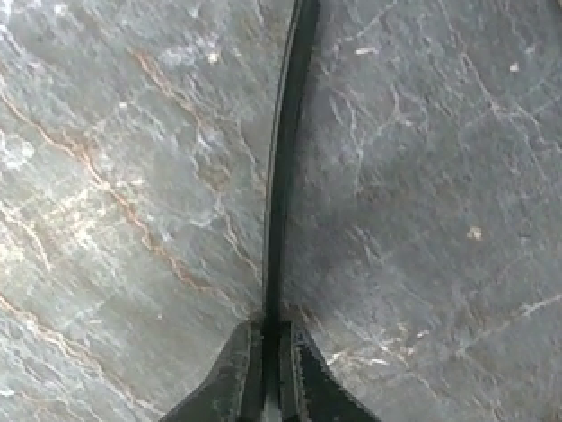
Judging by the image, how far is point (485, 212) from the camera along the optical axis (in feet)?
0.473

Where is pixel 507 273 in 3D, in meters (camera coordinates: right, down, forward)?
(0.048, 0.013, 0.149)

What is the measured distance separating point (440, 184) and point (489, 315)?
1.30 inches

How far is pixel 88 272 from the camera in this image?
0.475ft

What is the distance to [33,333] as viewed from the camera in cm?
14.9

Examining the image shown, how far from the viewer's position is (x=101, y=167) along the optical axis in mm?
137

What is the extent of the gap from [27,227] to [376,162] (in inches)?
2.78

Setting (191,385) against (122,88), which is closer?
(122,88)

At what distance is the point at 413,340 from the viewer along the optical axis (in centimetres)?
15.4

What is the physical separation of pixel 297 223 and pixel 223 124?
25 millimetres

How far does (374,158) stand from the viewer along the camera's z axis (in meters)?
0.139

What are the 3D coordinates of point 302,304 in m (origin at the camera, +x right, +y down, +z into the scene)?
(0.005, 0.020, 0.149)

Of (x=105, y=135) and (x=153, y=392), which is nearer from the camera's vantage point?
(x=105, y=135)

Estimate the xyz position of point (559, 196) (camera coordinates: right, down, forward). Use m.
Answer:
(0.057, -0.003, 0.144)

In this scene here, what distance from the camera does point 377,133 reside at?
137 mm

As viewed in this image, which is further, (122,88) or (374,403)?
(374,403)

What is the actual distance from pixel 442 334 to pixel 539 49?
6.3 centimetres

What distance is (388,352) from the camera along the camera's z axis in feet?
0.507

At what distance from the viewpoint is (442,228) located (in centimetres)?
14.5

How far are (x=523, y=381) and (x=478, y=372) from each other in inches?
0.44

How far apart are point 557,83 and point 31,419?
0.133 meters
